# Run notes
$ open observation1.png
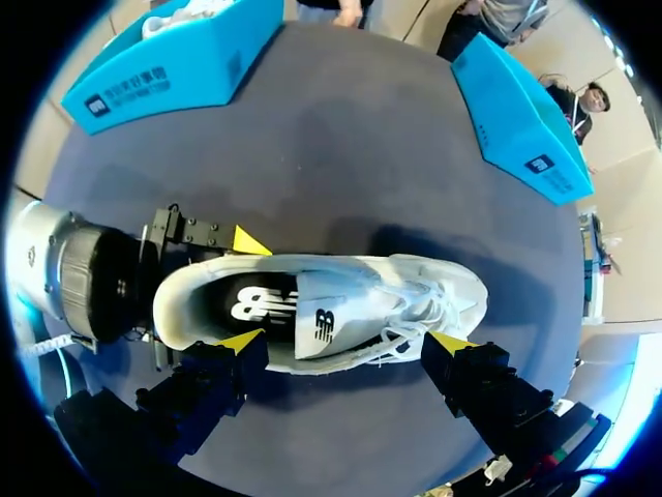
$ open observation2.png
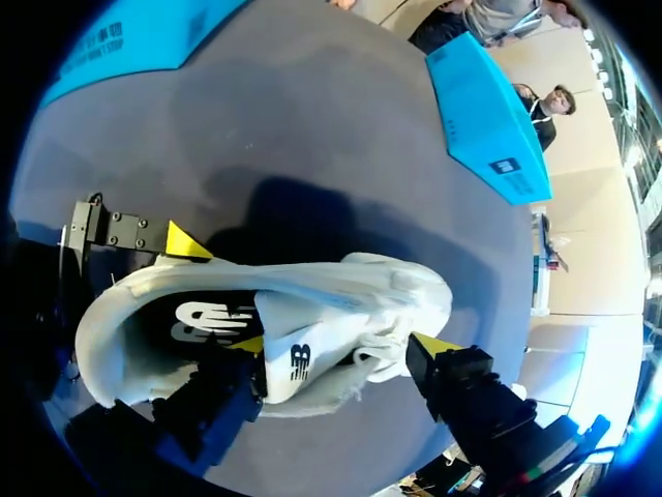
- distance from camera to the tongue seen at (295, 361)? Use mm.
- 85 millimetres.
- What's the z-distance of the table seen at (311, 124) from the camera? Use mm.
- 194 millimetres.
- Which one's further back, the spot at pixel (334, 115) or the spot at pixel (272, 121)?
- The spot at pixel (334, 115).
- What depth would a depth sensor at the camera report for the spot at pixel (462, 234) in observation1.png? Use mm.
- 263 millimetres.
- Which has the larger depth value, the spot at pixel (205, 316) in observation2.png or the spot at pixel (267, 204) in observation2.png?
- The spot at pixel (267, 204) in observation2.png.
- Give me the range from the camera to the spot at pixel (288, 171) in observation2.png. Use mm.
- 182 millimetres.
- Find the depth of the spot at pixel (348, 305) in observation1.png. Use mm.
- 123 millimetres.
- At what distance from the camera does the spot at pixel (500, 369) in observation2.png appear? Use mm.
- 441 millimetres.
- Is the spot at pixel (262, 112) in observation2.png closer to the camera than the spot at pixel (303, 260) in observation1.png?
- No.
